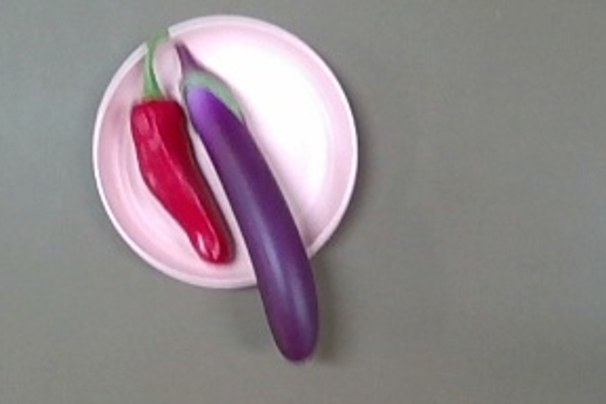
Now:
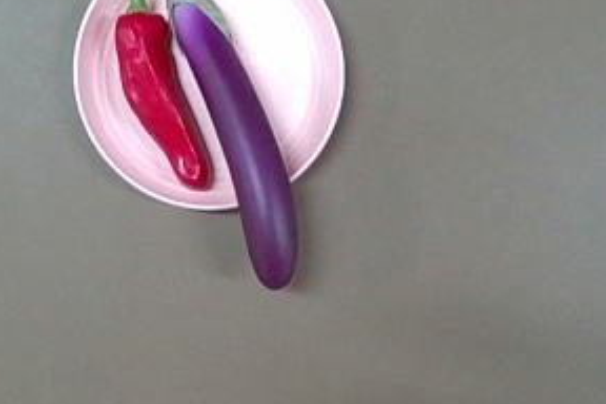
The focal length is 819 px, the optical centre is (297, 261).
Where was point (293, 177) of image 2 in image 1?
[311, 250]
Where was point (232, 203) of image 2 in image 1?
[252, 279]
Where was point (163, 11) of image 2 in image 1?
[176, 96]
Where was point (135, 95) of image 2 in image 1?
[153, 178]
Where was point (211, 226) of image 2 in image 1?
[234, 302]
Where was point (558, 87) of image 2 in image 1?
[579, 139]
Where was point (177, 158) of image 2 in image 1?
[198, 237]
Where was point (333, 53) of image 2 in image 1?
[345, 124]
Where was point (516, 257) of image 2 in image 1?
[549, 316]
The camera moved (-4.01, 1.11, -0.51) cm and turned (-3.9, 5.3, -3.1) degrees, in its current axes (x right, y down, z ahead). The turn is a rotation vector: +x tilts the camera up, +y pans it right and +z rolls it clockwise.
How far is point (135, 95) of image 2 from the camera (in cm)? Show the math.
Match in image 1: (153, 178)
Lens distortion: small
Corrected for the turn = (153, 178) rotated by (3.9, -5.3, 3.1) degrees = (78, 109)
Disparity in x = 78 - 135 = -57 px
Pixels from centre = 78 - 297 = -219 px
Depth = (focal length × move right - pixels from centre × move ahead) / disparity = (819 × (-4.01) - (-219) × (-0.51)) / (-57) = (-3284.19 - 111.69) / (-57) = -3395.88 / (-57) = 59.6 cm
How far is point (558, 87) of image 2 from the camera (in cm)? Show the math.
Match in image 1: (579, 139)
Lens distortion: small
Corrected for the turn = (579, 139) rotated by (3.9, -5.3, 3.1) degrees = (507, 99)
Disparity in x = 507 - 558 = -51 px
Pixels from centre = 507 - 297 = 210 px
Depth = (focal length × move right - pixels from centre × move ahead) / disparity = (819 × (-4.01) - 210 × (-0.51)) / (-51) = (-3284.19 - (-107.1)) / (-51) = -3177.09 / (-51) = 62.3 cm
